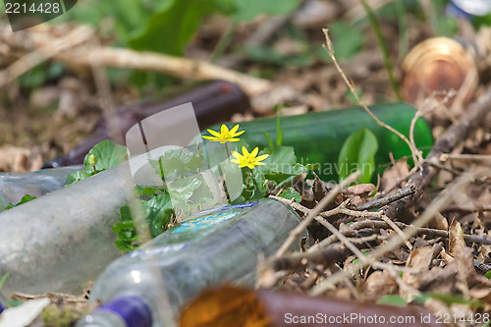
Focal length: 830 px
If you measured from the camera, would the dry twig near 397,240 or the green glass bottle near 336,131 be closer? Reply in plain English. Of the dry twig near 397,240 and the green glass bottle near 336,131, nearest the camera position is the dry twig.
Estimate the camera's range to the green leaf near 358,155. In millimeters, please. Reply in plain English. Along the camera's viewing axis, the green leaf near 358,155 is 749 millimeters out.
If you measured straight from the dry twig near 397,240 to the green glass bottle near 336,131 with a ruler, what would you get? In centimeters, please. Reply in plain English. Straight-line distance, the dry twig near 397,240 to the green glass bottle near 336,131: 25.4 centimeters.
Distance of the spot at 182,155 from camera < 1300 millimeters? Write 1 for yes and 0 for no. 1
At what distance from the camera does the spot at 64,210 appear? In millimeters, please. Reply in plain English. Relative to the camera, the spot at 64,210 sits at a depth of 604 millimeters.
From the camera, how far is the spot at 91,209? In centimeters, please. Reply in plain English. Along the camera's viewing axis, the spot at 91,209 is 61.4 centimeters out.
